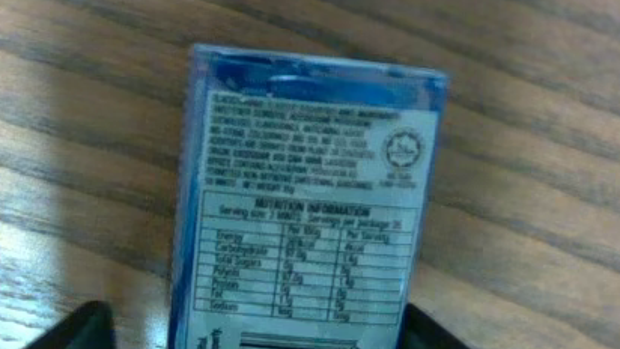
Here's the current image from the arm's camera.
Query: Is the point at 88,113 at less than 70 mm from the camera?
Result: No.
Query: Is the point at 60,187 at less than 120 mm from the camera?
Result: Yes.
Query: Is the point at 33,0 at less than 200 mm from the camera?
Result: Yes.
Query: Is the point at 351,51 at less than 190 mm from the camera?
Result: Yes.
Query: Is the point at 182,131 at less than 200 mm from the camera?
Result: Yes.
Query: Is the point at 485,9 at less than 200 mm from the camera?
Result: Yes.
